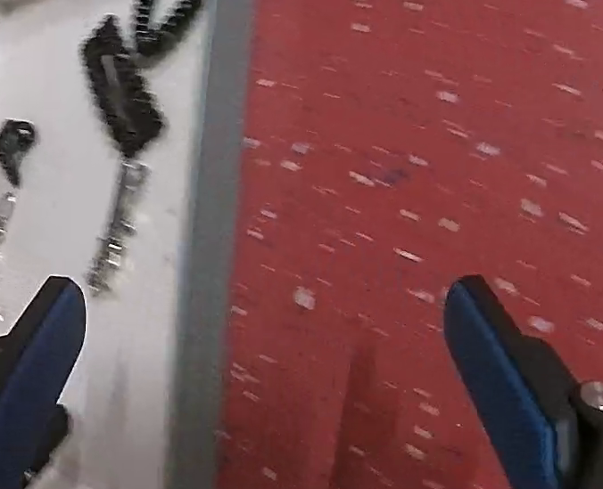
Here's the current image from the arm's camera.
please estimate depth for the surface at (450, 409)
Report lengths in centimeters. 17.7 centimeters
How far back from the lens is the tray at pixel (220, 158) (centimeters)? 20.5 centimeters
Can you tell how far the surface at (596, 291) is from the camera (centimeters)? 15.8 centimeters
